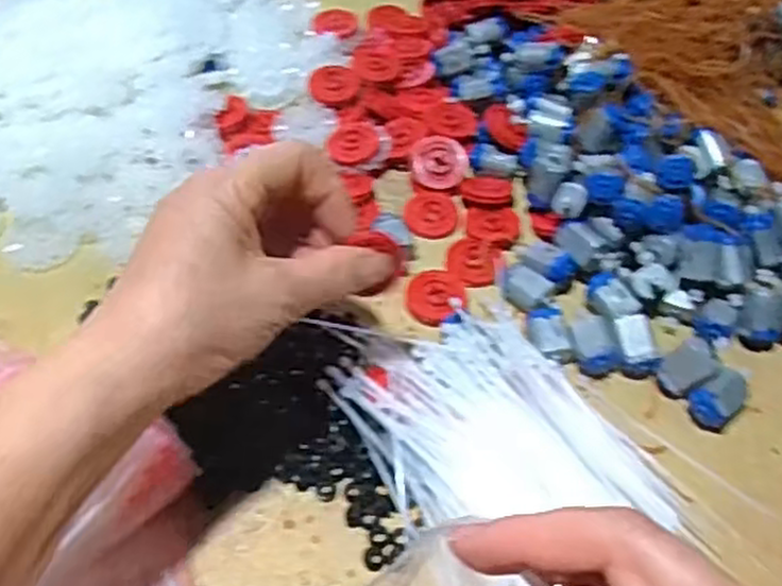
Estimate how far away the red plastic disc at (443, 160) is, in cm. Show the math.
Edges: (409, 163), (469, 163)
Actual span ~ 3.5 cm
Apparent span = 469 - 409 = 60 px
Focal length ~ 810 px
Distance from the camera = focal length * actual span / apparent span = 810 * 3.5 / 60 = 47.2 cm
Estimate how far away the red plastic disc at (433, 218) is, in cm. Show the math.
Edges: (402, 215), (458, 215)
Actual span ~ 3.2 cm
Apparent span = 458 - 402 = 56 px
Distance from the camera = focal length * actual span / apparent span = 810 * 3.2 / 56 = 46.3 cm
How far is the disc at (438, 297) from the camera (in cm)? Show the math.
Edges: (404, 298), (466, 298)
Actual span ~ 3.3 cm
Apparent span = 466 - 404 = 62 px
Distance from the camera = focal length * actual span / apparent span = 810 * 3.3 / 62 = 43.1 cm
